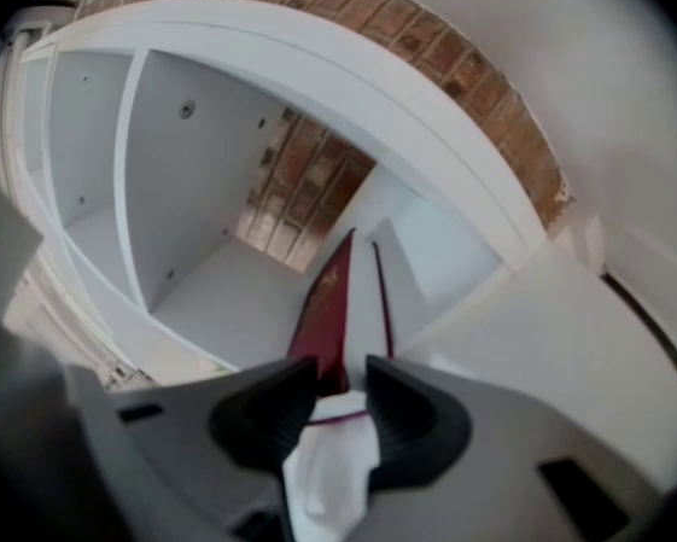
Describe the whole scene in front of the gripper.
A dark gripper is at a shelving unit with open compartments, holding or touching a thin upright item that looks like a book. A wall shows through the open back and above the unit. The wide-angle lens makes the edges of the view look curved.

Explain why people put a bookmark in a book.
A bookmark lets a reader find the page where they stopped.

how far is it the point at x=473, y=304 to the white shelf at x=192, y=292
28.6 cm

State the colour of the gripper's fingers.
The gripper's fingers are black.

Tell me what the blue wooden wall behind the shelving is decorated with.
The wall is brick, not blue wood.

